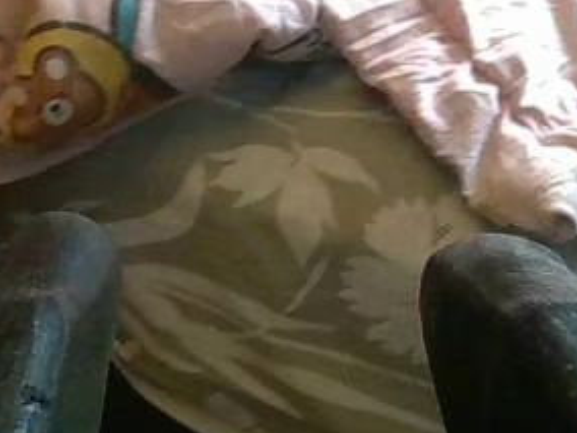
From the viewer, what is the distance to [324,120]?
43.5 centimetres

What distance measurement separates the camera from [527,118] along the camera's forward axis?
1.373 feet

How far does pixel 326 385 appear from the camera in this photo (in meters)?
0.479

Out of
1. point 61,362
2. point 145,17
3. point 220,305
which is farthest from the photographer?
point 220,305

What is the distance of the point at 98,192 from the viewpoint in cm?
45.9

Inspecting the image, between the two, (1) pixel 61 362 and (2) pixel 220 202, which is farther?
(2) pixel 220 202

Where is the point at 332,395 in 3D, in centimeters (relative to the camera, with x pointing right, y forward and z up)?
(2.4, 48.1, -10.4)

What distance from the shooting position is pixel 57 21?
37.5 centimetres

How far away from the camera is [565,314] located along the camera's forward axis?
0.075 m

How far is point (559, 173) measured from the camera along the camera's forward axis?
1.281ft

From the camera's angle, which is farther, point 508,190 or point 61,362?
point 508,190

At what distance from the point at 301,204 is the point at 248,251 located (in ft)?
0.135

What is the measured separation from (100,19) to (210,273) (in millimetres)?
157

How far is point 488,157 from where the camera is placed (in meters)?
0.406

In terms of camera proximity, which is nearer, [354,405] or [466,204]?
[466,204]

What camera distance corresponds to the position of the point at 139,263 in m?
0.480

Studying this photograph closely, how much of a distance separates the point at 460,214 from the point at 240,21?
0.143 meters

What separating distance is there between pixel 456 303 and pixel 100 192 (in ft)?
1.273

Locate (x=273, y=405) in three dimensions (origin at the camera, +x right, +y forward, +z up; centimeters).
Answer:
(-1.0, 50.3, -11.6)

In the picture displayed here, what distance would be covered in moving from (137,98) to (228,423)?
241 mm

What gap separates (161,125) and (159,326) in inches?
5.26

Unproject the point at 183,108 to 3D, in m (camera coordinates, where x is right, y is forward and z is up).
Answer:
(-0.057, 0.441, 0.058)

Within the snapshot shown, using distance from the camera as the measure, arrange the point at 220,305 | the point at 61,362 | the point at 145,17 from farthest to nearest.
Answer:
the point at 220,305
the point at 145,17
the point at 61,362
